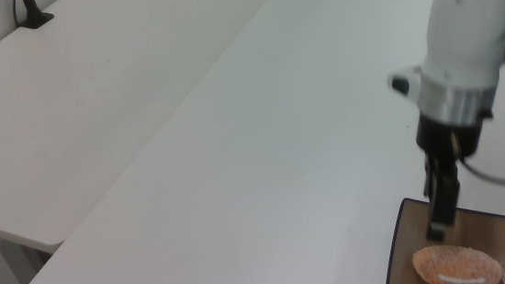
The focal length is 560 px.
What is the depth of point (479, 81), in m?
0.618
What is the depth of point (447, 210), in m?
0.657
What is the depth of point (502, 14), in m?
0.590
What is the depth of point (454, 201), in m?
0.652
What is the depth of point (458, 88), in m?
0.622
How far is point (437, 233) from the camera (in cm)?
69.1
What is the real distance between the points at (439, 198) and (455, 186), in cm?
2.4
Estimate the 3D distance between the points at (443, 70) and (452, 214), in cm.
17.3
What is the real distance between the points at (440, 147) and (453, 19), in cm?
16.0
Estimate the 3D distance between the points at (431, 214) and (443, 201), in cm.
3.3
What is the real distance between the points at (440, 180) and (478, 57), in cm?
16.4
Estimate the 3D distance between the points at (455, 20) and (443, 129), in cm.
13.6
